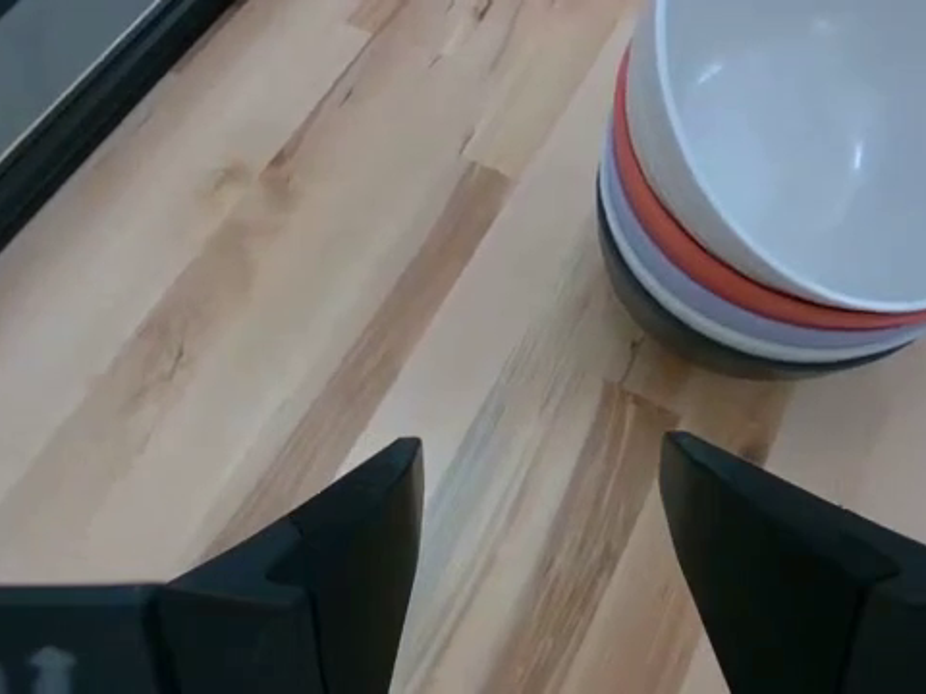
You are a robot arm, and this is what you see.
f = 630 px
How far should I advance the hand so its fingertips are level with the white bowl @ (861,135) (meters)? around 0.161 m
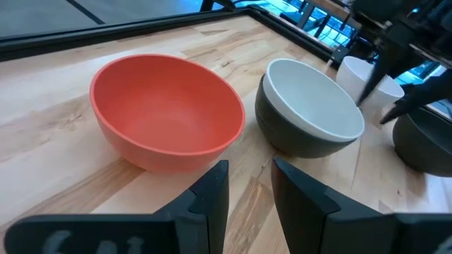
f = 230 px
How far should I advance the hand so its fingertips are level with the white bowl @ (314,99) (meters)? around 0.265 m
